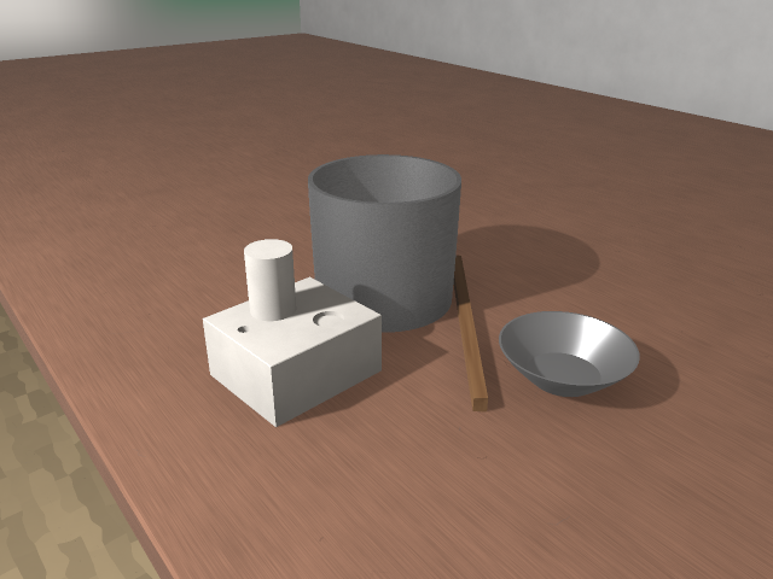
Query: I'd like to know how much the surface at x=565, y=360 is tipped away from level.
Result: 1°
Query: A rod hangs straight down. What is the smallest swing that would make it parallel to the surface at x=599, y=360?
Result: 46°
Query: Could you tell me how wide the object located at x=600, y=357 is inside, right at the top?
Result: 0.090 m
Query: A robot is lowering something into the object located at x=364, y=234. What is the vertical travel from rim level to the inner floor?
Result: 0.103 m
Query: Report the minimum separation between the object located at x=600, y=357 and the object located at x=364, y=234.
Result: 0.066 m
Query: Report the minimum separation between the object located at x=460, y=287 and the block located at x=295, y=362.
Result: 0.060 m
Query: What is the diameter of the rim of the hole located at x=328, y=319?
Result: 0.021 m
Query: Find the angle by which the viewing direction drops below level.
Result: 28°
